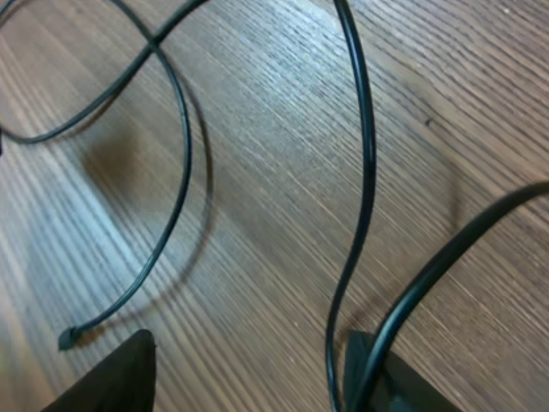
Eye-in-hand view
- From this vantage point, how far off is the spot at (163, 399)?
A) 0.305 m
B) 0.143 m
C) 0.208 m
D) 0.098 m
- C
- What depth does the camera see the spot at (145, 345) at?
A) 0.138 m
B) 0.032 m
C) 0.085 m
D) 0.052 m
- C
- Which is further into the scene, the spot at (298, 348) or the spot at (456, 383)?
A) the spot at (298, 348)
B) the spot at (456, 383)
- A
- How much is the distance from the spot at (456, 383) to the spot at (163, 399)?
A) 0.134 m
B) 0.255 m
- A
